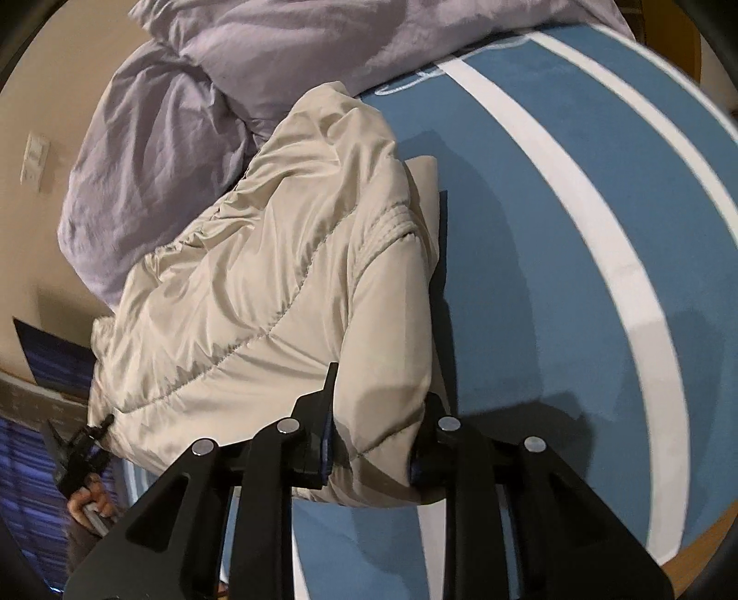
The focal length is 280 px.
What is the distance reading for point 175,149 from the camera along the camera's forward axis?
0.282m

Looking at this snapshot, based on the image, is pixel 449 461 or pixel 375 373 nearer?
pixel 449 461

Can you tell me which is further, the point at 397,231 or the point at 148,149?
the point at 148,149

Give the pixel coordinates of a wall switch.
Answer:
(35, 162)

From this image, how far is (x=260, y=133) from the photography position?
1.042 ft

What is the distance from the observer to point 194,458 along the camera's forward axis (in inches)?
2.26

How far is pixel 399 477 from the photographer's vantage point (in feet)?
0.244

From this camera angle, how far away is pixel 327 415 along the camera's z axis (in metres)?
0.085

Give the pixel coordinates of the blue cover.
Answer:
(554, 277)

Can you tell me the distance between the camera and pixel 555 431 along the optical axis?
0.086 metres

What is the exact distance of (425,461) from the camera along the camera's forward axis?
67 millimetres

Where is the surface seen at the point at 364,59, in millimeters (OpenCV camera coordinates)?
(-2, -259, 220)

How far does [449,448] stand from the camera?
6.9cm

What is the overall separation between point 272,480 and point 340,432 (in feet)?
0.107

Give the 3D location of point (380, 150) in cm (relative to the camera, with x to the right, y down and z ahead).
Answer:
(0.8, -8.3, 14.0)

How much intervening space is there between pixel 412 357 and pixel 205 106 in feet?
1.311

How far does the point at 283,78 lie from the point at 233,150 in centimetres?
13.9

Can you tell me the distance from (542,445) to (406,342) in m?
0.055

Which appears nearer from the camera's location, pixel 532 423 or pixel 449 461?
pixel 449 461
